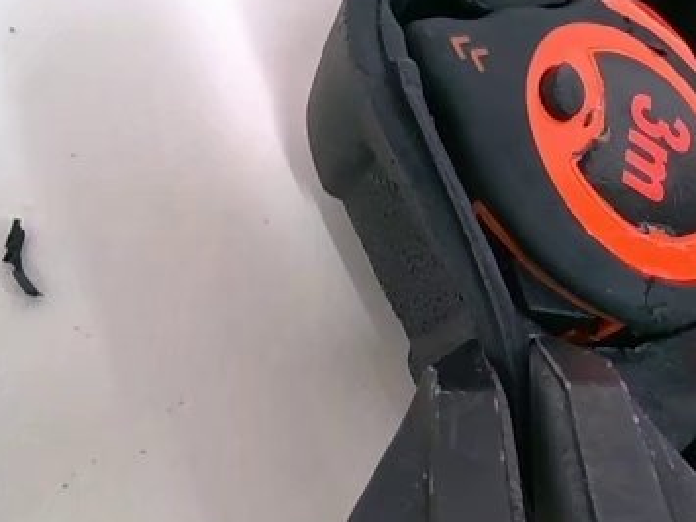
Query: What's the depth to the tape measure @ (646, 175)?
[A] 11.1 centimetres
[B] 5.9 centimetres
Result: A
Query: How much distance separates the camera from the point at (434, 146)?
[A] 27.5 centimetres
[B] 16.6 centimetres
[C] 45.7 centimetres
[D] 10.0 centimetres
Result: D
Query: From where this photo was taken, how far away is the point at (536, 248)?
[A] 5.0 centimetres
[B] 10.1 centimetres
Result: B
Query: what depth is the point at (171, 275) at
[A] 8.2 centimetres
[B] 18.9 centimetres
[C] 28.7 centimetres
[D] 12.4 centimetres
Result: D
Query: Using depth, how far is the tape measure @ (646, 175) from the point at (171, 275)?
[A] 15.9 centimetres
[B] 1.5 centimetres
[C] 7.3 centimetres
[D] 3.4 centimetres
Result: C
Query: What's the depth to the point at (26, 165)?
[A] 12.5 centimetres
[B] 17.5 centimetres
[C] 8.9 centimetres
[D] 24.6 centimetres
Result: A
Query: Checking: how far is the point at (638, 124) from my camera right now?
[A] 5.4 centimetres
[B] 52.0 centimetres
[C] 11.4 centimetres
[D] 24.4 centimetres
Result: C
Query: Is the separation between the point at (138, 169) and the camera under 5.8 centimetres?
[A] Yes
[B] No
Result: B
